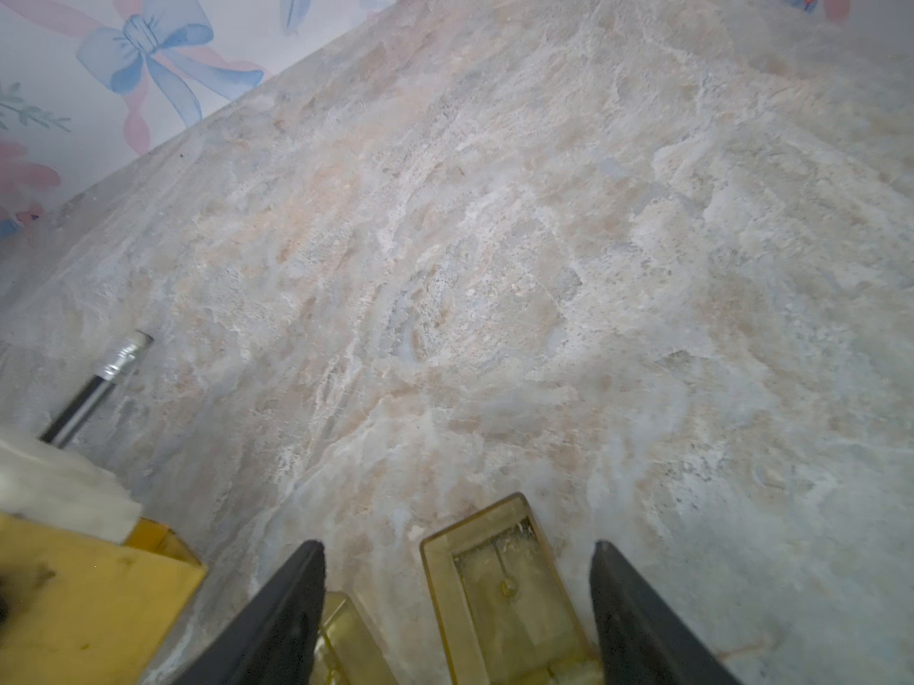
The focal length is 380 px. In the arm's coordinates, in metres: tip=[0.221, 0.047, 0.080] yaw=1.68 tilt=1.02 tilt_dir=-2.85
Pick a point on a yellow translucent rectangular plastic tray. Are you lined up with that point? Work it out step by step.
Yellow translucent rectangular plastic tray: pixel (496, 592)
Spot straight below the gripper: (518, 571)
Gap right in the image ≈ -0.010 m
Gap up in the image ≈ -0.007 m
Image right, in the arm's axes = (cos(yaw), sin(yaw)) = (cos(1.68), sin(1.68)) = (-0.109, 0.994)
Image up, in the arm's axes = (-sin(yaw), cos(yaw)) = (-0.994, -0.109)
Move = gap right · image right + gap up · image up = -0.010 · (-0.109, 0.994) + (-0.007) · (-0.994, -0.109) = (0.008, -0.009) m
New position = tip + move = (0.221, 0.047) + (0.008, -0.009) = (0.229, 0.038) m
Distance to move = √(0.008² + (-0.009)²) = 0.012 m
Lined up (within 0.02 m)? 0.012 < 0.02, so yes
